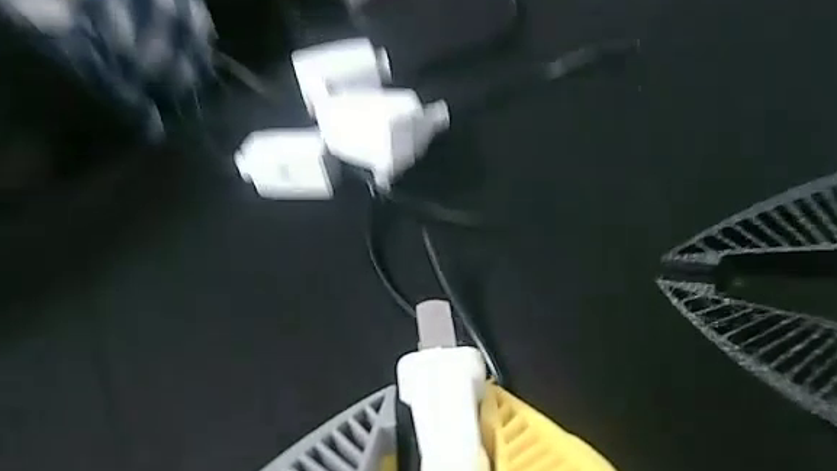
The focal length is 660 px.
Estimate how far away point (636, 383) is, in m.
0.253
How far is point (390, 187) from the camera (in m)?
0.324
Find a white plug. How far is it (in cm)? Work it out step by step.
Position in the image: (338, 65)
Edges: (299, 84), (387, 57)
Apparent size = √((387 − 299)² + (84 − 57)²) = 92 px
Real size ≈ 4.4 cm
Depth = focal length × real size / apparent size = 660 × 4.4 / 92 = 31.6 cm
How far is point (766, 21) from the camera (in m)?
0.323
